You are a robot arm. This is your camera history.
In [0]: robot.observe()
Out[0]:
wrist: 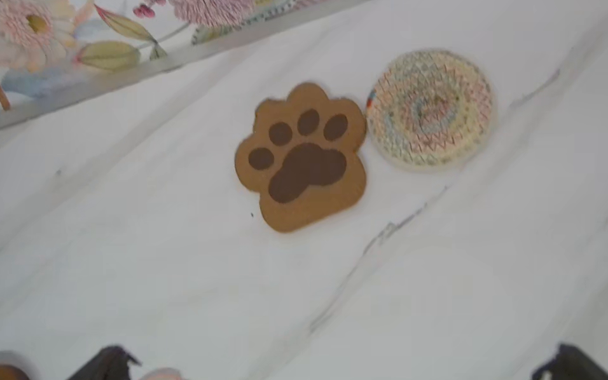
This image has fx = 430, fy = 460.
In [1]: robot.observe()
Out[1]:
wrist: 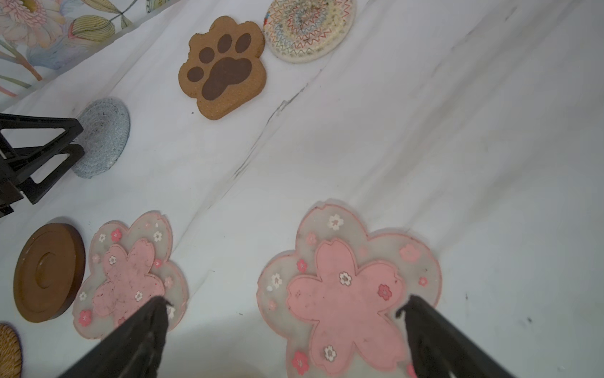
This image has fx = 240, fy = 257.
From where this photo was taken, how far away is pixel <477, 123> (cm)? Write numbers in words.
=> twenty-one centimetres
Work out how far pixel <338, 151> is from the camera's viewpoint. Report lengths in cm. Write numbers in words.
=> twenty-four centimetres
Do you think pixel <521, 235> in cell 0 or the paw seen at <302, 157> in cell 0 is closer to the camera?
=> pixel <521, 235> in cell 0
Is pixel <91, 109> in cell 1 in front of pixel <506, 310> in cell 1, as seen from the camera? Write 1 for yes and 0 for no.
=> 0
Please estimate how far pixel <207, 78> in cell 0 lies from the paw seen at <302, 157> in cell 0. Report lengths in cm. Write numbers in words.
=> fourteen centimetres
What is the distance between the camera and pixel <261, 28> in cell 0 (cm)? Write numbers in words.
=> forty-five centimetres
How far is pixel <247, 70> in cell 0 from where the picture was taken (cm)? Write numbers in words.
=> forty-two centimetres
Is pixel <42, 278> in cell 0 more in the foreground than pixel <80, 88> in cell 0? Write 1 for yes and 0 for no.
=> 1
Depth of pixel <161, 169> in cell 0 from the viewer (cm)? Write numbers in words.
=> forty-one centimetres
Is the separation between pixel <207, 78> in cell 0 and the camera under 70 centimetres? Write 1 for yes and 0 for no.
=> 1
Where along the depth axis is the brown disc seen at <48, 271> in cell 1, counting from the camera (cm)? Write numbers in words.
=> twenty-nine centimetres
